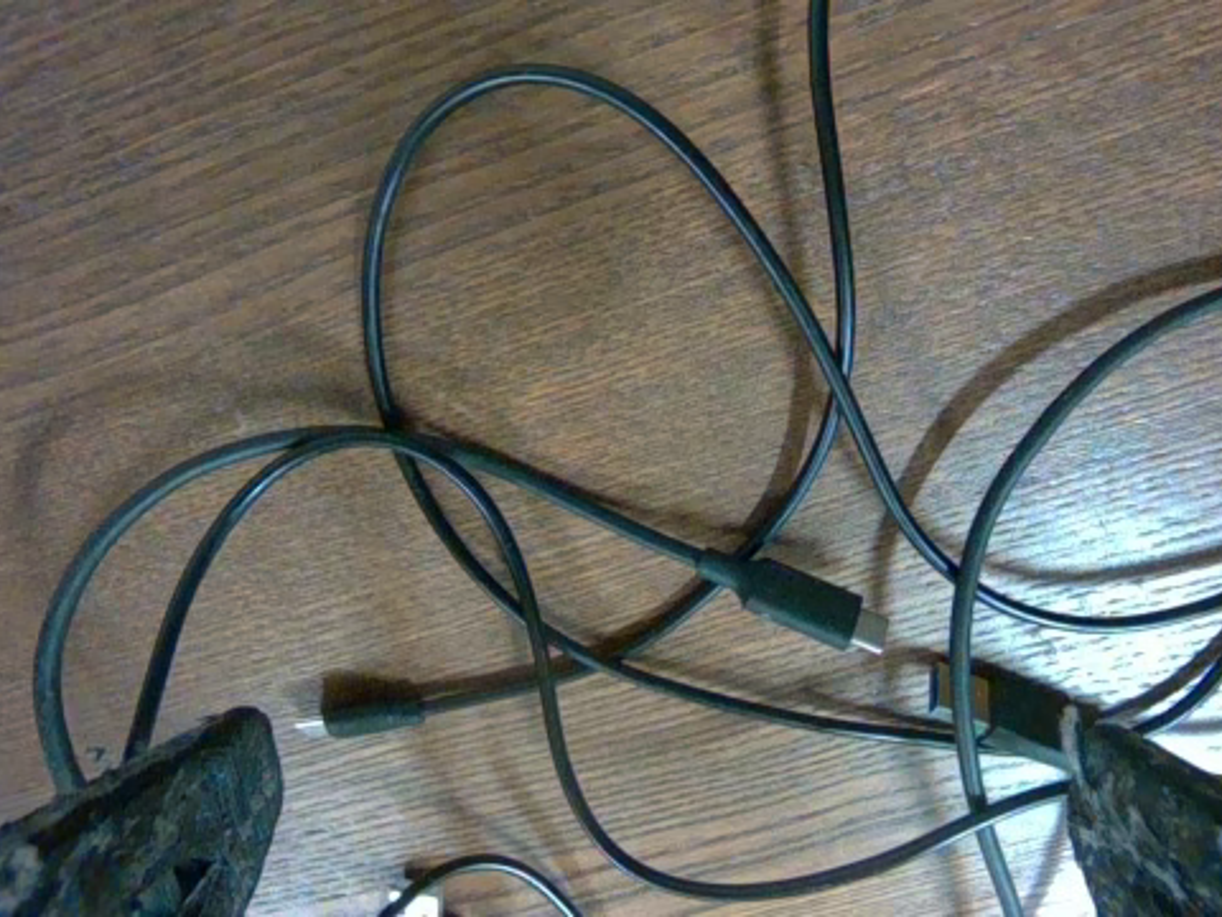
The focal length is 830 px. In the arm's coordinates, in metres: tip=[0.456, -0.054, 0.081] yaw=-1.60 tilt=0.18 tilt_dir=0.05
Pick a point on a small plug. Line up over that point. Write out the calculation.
Small plug: pixel (787, 597)
Where the gripper would land: (690, 518)
Gap right in the image ≈ 0.021 m
Gap up in the image ≈ -0.014 m
Image right, in the arm's axes = (cos(yaw), sin(yaw)) = (cos(-1.60), sin(-1.60)) = (-0.029, -1.000)
Image up, in the arm's axes = (-sin(yaw), cos(yaw)) = (1.000, -0.029)
Move = gap right × image right + gap up × image up = 0.021 × (-0.029, -1.000) + (-0.014) × (1.000, -0.029) = (-0.015, -0.021) m
Goal = tip + move = (0.456, -0.054) + (-0.015, -0.021) = (0.441, -0.075) m
Distance to move = √((-0.015)² + (-0.021)²) = 0.026 m
Lined up already (within 0.02 m)? 0.026 ≥ 0.02, so no
